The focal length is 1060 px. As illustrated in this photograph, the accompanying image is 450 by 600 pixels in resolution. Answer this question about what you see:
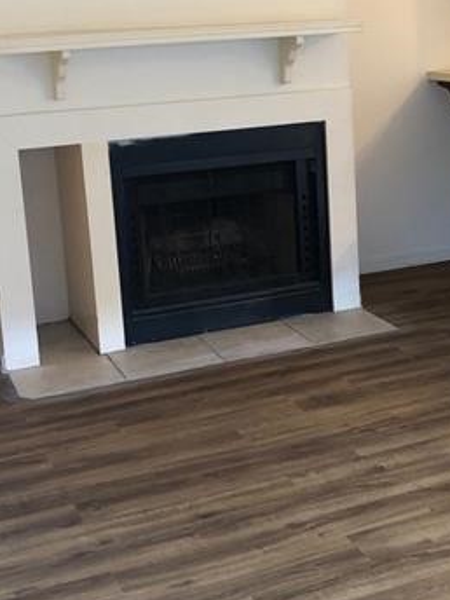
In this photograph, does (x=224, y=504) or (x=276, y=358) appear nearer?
(x=224, y=504)

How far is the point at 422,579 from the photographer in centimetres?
264

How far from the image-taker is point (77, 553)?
295 cm

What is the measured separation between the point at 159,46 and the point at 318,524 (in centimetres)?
218

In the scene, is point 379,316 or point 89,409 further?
point 379,316

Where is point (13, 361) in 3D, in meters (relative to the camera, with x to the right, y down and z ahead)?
(-0.84, 0.24, 4.38)

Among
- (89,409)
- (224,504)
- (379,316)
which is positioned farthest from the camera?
(379,316)

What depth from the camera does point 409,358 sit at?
165 inches

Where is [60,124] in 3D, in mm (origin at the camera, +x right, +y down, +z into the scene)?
(-651, -698, 4242)

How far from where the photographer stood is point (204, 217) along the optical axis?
4.64 meters

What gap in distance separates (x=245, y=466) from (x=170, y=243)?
4.91 feet

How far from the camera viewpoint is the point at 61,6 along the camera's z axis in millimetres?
4165

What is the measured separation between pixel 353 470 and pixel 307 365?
97 centimetres

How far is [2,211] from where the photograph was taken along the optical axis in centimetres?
425

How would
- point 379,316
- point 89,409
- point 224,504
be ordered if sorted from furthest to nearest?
point 379,316 → point 89,409 → point 224,504

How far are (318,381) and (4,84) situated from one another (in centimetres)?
166

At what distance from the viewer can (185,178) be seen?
179 inches

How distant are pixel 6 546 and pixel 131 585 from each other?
0.45m

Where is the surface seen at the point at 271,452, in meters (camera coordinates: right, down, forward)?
(0.15, 0.49, 3.45)

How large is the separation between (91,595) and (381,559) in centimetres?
73

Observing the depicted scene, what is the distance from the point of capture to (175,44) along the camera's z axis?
4.29 meters

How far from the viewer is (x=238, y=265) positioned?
4.75 meters
